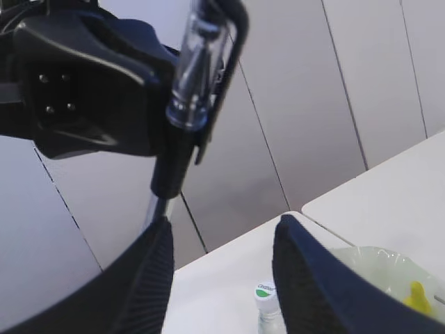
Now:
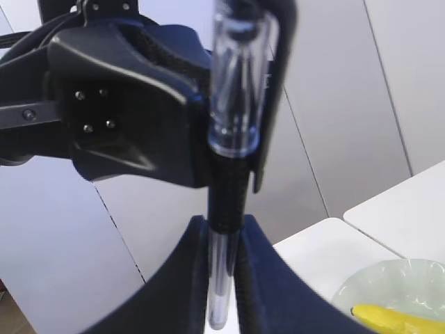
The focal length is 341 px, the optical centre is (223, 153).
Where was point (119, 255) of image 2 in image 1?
[81, 254]
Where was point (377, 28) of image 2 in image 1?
[334, 29]
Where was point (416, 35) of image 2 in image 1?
[370, 37]
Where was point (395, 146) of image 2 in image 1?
[351, 142]
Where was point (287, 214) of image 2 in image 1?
[251, 208]
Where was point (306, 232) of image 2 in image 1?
[267, 225]
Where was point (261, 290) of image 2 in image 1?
on the gripper
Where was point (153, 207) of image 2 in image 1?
[116, 205]
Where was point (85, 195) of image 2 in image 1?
[43, 194]
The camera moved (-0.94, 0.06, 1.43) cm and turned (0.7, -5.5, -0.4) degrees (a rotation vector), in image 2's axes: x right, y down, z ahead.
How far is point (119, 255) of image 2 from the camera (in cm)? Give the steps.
Same point in image 1: (81, 254)
Lens distortion: small
Without the rotation = (81, 254) rotated by (-0.7, 5.5, 0.4) degrees = (117, 254)
Disparity in x = 117 - 119 = -2 px, too small to triangulate
Depth ≈ 126.8 cm
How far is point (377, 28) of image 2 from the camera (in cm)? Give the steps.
Same point in image 1: (334, 29)
Lens distortion: small
Without the rotation = (334, 29) rotated by (-0.7, 5.5, 0.4) degrees = (372, 30)
Disparity in x = 372 - 377 = -5 px, too small to triangulate
Depth ≈ 136.6 cm
